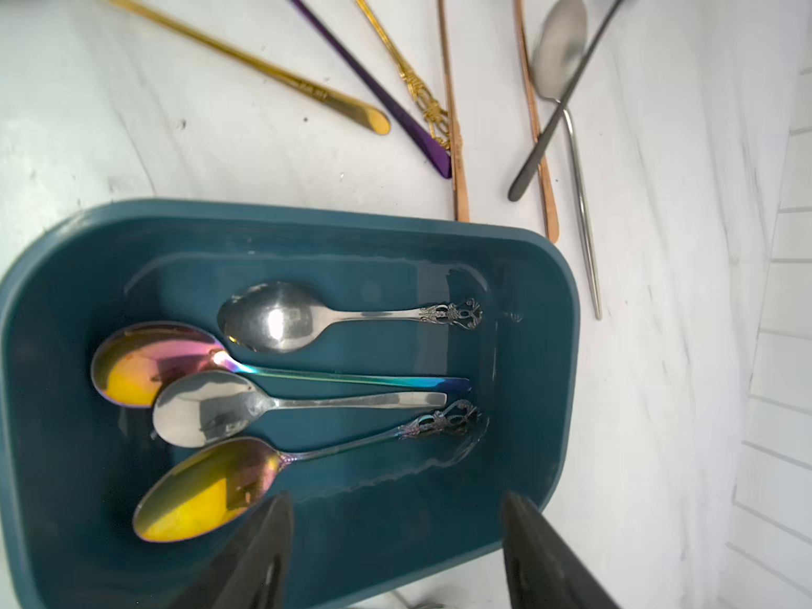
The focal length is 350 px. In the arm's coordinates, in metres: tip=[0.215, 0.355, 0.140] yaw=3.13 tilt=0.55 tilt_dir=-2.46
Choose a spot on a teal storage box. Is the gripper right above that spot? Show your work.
Teal storage box: at (70, 304)
Going straight down, the gripper lands at: (310, 383)
Offset right in the picture: about -0.094 m
Offset up in the picture: about 0.048 m
Picture right, in the arm's axes = (cos(yaw), sin(yaw)) = (cos(3.13), sin(3.13)) = (-1.000, 0.012)
Picture up, in the arm's axes = (-sin(yaw), cos(yaw)) = (-0.012, -1.000)
Move = offset right * picture right + offset up * picture up = -0.094 * (-1.000, 0.012) + 0.048 * (-0.012, -1.000) = (0.093, -0.049) m
New position = tip + move = (0.215, 0.355) + (0.093, -0.049) = (0.308, 0.306) m
Distance to move = sqrt(0.093^2 + (-0.049)^2) = 0.105 m
Lined up (within 0.02 m)? 0.105 >= 0.02, so no
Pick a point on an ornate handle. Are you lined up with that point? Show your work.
Ornate handle: at (439, 422)
Going straight down, the gripper lands at: (310, 383)
Offset right in the picture: about 0.086 m
Offset up in the picture: about -0.036 m
Picture right, in the arm's axes = (cos(yaw), sin(yaw)) = (cos(3.13), sin(3.13)) = (-1.000, 0.012)
Picture up, in the arm's axes = (-sin(yaw), cos(yaw)) = (-0.012, -1.000)
Move = offset right * picture right + offset up * picture up = 0.086 * (-1.000, 0.012) + (-0.036) * (-0.012, -1.000) = (-0.086, 0.037) m
New position = tip + move = (0.215, 0.355) + (-0.086, 0.037) = (0.129, 0.392) m
Distance to move = sqrt((-0.086)^2 + 0.037^2) = 0.094 m
Lined up (within 0.02 m)? 0.094 >= 0.02, so no
